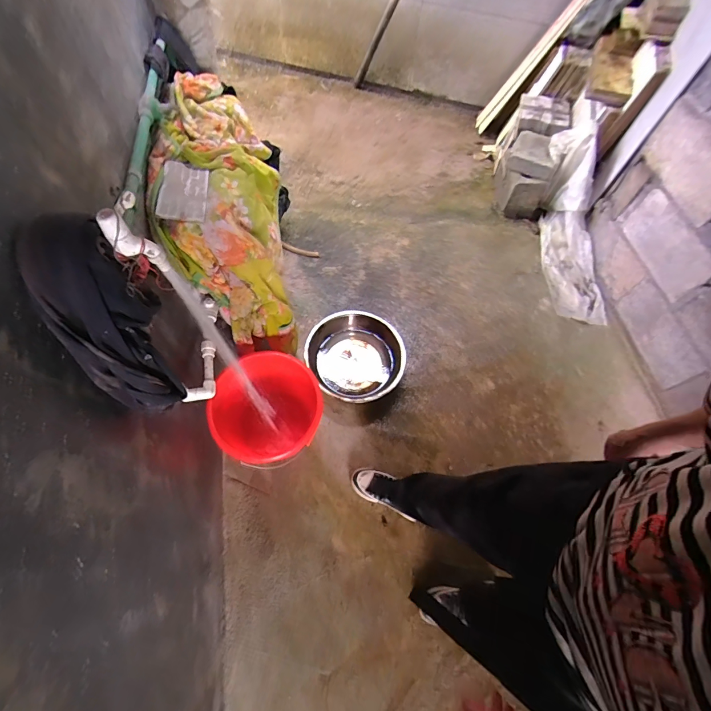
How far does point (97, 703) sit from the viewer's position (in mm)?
478

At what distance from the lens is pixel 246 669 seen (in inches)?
38.75

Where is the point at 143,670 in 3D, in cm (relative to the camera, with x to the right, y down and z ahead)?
(-33.8, 50.2, 58.4)

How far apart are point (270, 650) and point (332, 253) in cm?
142.0

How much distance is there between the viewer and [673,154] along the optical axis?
1.140 m

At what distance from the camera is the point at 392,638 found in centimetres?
105.1

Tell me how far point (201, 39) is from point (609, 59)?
149.2cm

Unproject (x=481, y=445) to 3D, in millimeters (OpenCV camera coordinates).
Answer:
(440, 314, 1282)

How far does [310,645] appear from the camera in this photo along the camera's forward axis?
1.019 m

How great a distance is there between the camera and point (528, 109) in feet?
5.283

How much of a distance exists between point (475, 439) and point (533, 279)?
0.760 metres

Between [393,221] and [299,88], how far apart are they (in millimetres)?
1344

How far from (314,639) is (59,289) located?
1.082m

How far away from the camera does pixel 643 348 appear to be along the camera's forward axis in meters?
1.392

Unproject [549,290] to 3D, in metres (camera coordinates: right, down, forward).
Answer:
(0.806, -0.272, 1.527)

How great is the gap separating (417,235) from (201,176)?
1.041m

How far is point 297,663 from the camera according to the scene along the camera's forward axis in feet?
3.287

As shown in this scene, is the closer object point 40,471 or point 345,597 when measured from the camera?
point 40,471

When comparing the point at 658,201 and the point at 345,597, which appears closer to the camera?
the point at 345,597

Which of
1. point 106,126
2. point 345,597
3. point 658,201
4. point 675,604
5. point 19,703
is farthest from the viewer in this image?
point 658,201

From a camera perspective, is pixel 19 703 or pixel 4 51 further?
pixel 4 51

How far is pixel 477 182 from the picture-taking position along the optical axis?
6.183ft

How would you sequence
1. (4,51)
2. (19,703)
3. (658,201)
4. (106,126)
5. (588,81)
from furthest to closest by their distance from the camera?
(588,81)
(658,201)
(106,126)
(4,51)
(19,703)
